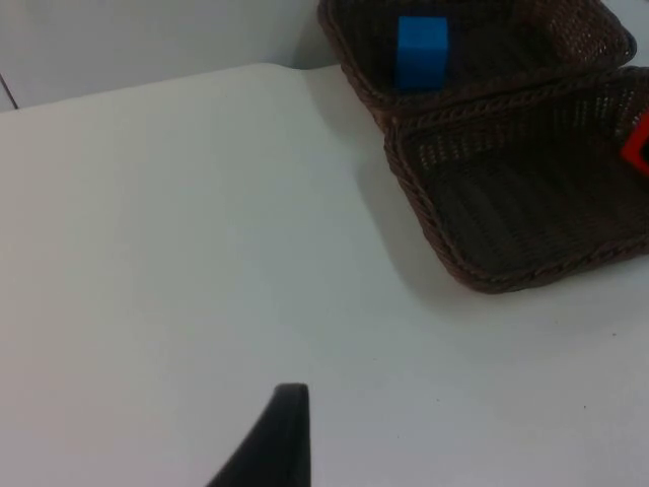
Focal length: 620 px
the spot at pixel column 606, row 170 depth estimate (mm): 595
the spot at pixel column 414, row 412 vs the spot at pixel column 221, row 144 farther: spot at pixel column 221, row 144
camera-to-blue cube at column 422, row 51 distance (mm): 613
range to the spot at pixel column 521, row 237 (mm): 548
